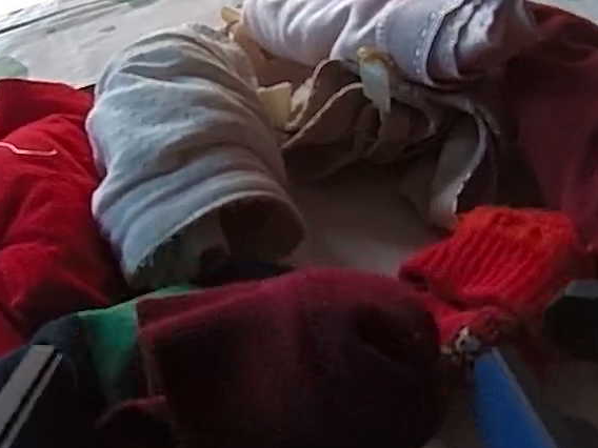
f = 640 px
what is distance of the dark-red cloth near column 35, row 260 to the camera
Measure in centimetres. 17.1
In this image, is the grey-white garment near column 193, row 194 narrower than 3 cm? no
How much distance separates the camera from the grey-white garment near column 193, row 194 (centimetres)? 17.4
